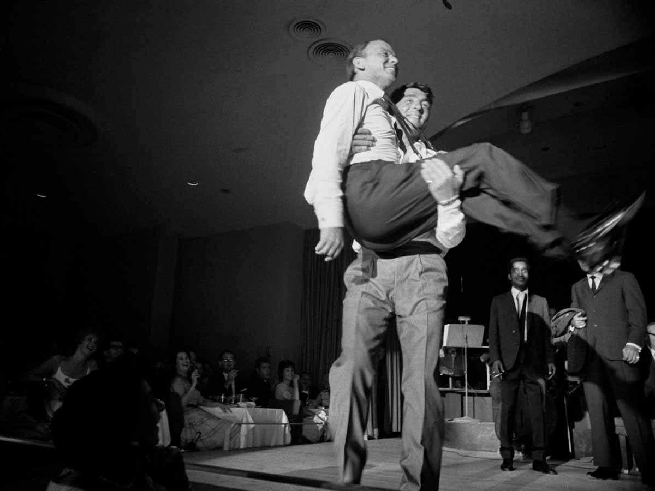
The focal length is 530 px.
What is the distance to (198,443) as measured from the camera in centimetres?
502

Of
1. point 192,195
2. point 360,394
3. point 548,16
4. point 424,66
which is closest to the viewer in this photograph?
point 360,394

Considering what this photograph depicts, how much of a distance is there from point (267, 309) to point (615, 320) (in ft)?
19.1

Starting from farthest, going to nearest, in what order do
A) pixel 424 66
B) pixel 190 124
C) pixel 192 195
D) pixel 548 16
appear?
pixel 192 195 → pixel 190 124 → pixel 424 66 → pixel 548 16

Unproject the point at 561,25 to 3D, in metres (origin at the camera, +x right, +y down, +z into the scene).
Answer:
(1.68, -1.58, 3.84)

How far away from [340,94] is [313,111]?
359cm

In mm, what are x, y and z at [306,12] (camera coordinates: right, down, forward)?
(-151, -1678, 3846)

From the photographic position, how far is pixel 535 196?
140 cm

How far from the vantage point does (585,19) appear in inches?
150

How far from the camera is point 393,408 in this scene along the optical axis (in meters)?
8.01

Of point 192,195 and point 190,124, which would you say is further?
point 192,195

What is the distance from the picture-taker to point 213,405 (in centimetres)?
533

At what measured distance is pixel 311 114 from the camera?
17.2ft

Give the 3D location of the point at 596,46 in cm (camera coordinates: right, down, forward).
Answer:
(205, -152, 408)

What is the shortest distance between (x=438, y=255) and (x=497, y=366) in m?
2.41

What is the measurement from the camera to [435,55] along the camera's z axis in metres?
4.25

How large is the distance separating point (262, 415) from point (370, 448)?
125cm

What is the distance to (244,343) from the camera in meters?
8.49

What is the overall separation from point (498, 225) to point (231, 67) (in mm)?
3544

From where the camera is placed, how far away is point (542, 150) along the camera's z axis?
638cm

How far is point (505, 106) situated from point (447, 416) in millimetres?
4468

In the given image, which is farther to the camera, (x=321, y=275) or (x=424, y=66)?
(x=321, y=275)

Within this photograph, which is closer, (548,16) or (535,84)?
(548,16)
